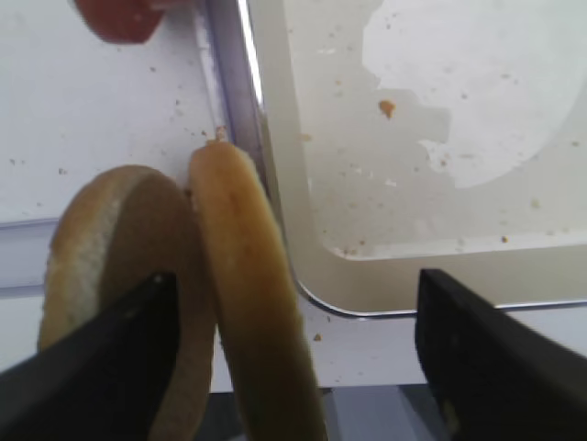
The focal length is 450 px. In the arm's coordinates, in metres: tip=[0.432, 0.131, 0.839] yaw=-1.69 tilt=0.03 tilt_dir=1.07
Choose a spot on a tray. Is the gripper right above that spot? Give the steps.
Tray: pixel (304, 230)
Going straight down, the gripper lands at: (298, 303)
Offset right in the image ≈ 0.001 m
Offset up in the image ≈ -0.005 m (measured in the arm's xy plane; from this camera angle, the point appears above the landing spot)
Image right, in the arm's axes = (cos(yaw), sin(yaw)) = (cos(-1.69), sin(-1.69)) = (-0.119, -0.993)
Image up, in the arm's axes = (-sin(yaw), cos(yaw)) = (0.993, -0.119)
Move = offset right * image right + offset up * image up = 0.001 * (-0.119, -0.993) + (-0.005) * (0.993, -0.119) = (-0.005, 0.000) m
Target = tip + move = (0.432, 0.131) + (-0.005, 0.000) = (0.427, 0.131) m
Length of the move = sqrt((-0.005)^2 + 0.000^2) = 0.005 m
Lined up (within 0.02 m)? 0.005 < 0.02, so yes
